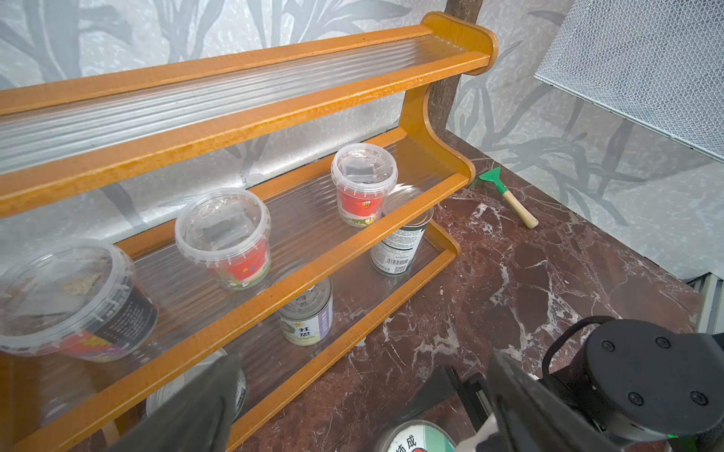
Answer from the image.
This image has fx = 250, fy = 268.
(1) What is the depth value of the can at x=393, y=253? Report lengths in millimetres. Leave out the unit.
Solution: 372
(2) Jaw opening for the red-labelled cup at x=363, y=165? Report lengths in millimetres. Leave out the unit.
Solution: 60
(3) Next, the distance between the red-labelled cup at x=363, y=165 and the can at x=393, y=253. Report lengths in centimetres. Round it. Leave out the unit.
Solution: 15
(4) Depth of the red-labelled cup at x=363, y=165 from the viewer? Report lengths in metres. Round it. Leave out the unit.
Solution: 0.27
